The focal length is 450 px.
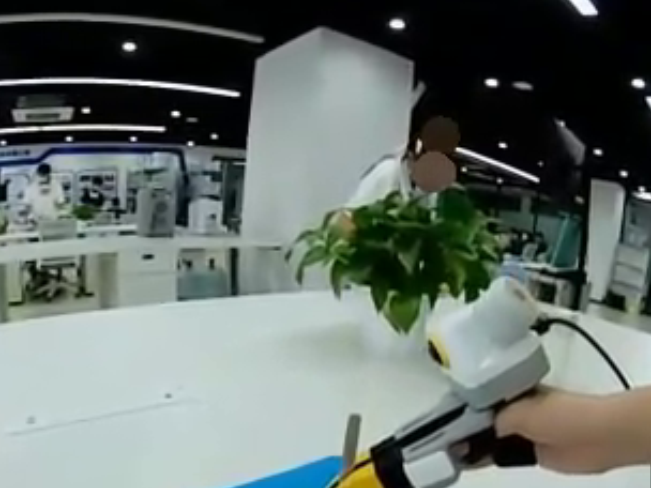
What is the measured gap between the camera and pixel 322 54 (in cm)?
323.0

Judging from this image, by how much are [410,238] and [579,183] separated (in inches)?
61.93

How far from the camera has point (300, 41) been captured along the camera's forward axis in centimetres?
341.0

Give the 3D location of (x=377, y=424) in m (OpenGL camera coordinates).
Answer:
(0.069, -0.230, -0.543)

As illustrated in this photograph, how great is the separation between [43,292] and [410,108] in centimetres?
411.6

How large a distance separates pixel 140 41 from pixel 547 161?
3872 mm

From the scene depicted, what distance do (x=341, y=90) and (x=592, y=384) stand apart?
3.011m

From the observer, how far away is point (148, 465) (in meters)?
0.402

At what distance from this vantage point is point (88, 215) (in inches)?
196.05

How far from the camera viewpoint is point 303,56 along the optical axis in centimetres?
338.9

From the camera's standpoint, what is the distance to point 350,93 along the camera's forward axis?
340.5cm

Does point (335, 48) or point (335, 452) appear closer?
point (335, 452)

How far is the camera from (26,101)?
15.509 feet

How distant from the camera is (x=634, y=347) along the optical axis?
1087 millimetres

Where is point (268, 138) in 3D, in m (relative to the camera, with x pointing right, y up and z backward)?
(-0.466, 0.909, -3.732)

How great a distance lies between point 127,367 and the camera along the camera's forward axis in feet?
2.201

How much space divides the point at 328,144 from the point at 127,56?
8.790ft

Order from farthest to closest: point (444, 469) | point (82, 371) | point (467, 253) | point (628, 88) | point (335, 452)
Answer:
1. point (628, 88)
2. point (467, 253)
3. point (82, 371)
4. point (335, 452)
5. point (444, 469)

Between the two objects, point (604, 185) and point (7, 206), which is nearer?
point (7, 206)

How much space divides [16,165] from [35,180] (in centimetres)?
84.3

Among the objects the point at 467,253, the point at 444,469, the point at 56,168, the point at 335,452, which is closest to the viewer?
the point at 444,469

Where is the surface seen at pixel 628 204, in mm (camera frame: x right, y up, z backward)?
(4064, 799, -5181)

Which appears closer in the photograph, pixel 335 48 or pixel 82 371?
pixel 82 371
